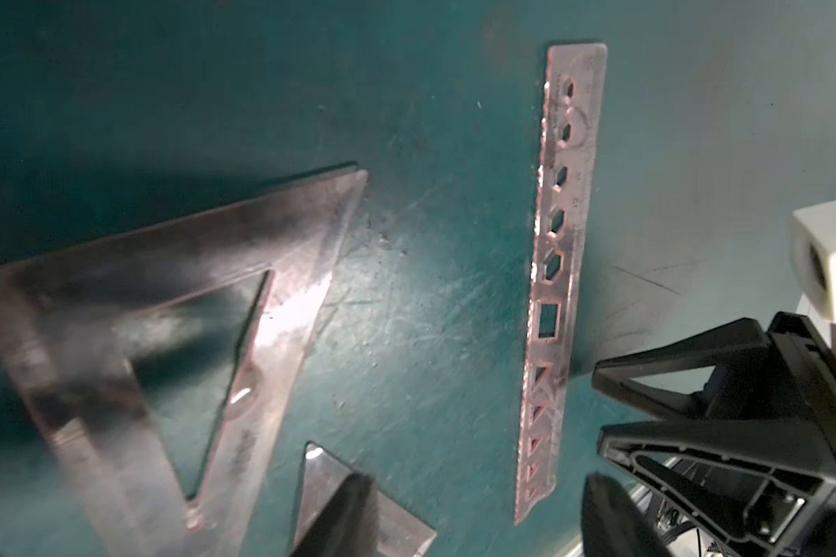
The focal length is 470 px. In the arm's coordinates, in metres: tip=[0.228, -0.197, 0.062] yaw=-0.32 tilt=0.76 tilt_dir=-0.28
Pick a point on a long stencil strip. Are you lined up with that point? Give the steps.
Long stencil strip: pixel (559, 284)
Where the gripper would land, going straight down: (354, 372)
Gap right in the image ≈ 0.091 m
Gap up in the image ≈ -0.010 m, after correcting for the viewing angle (in raw pixels, the point is above the landing spot)
Image right, in the arm's axes = (cos(yaw), sin(yaw)) = (cos(-0.32), sin(-0.32)) = (0.949, -0.315)
Image up, in the arm's axes = (-sin(yaw), cos(yaw)) = (0.315, 0.949)
Move = gap right × image right + gap up × image up = 0.091 × (0.949, -0.315) + (-0.010) × (0.315, 0.949) = (0.083, -0.038) m
Target = tip + move = (0.228, -0.197) + (0.083, -0.038) = (0.311, -0.235) m
Length of the move = √(0.083² + (-0.038)²) = 0.091 m
Lined up (within 0.02 m)? 0.091 ≥ 0.02, so no
